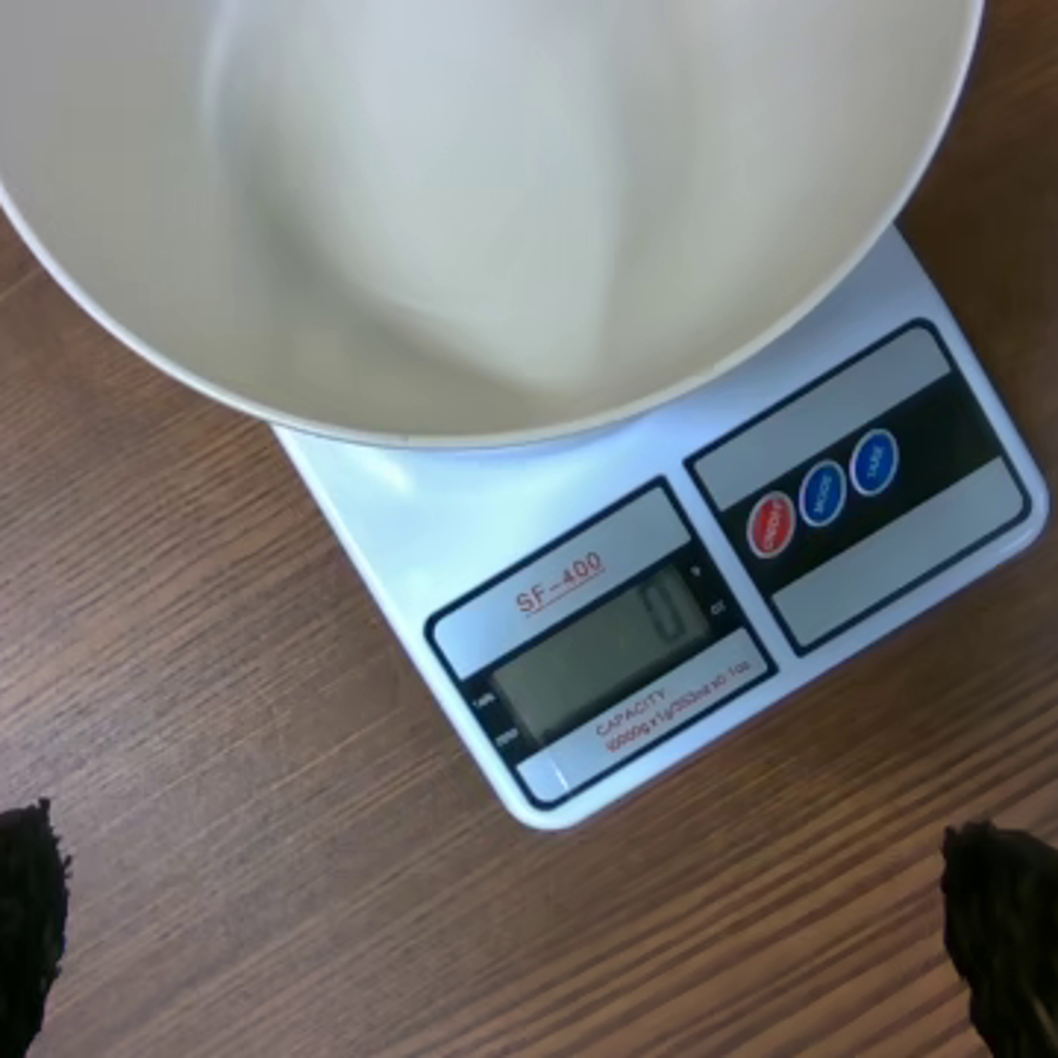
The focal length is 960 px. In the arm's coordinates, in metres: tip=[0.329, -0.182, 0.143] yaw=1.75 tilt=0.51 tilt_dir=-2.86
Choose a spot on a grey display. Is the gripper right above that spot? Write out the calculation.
Grey display: at (648, 627)
Spot straight below the gripper: (554, 699)
Gap right in the picture ≈ 0.021 m
Gap up in the picture ≈ 0.017 m
Picture right, in the arm's axes = (cos(yaw), sin(yaw)) = (cos(1.75), sin(1.75)) = (-0.178, 0.984)
Picture up, in the arm's axes = (-sin(yaw), cos(yaw)) = (-0.984, -0.178)
Move = gap right × picture right + gap up × picture up = 0.021 × (-0.178, 0.984) + 0.017 × (-0.984, -0.178) = (-0.020, 0.018) m
New position = tip + move = (0.329, -0.182) + (-0.020, 0.018) = (0.309, -0.164) m
Distance to move = √((-0.020)² + 0.018²) = 0.027 m
Lined up (within 0.02 m)? 0.027 ≥ 0.02, so no
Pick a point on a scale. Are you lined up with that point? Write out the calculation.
Scale: at (627, 574)
Spot straight below the gripper: (554, 699)
Gap right in the picture ≈ 0.017 m
Gap up in the picture ≈ 0.031 m
Picture right, in the arm's axes = (cos(yaw), sin(yaw)) = (cos(1.75), sin(1.75)) = (-0.178, 0.984)
Picture up, in the arm's axes = (-sin(yaw), cos(yaw)) = (-0.984, -0.178)
Move = gap right × picture right + gap up × picture up = 0.017 × (-0.178, 0.984) + 0.031 × (-0.984, -0.178) = (-0.034, 0.011) m
New position = tip + move = (0.329, -0.182) + (-0.034, 0.011) = (0.295, -0.171) m
Distance to move = √((-0.034)² + 0.011²) = 0.036 m
Lined up (within 0.02 m)? 0.036 ≥ 0.02, so no
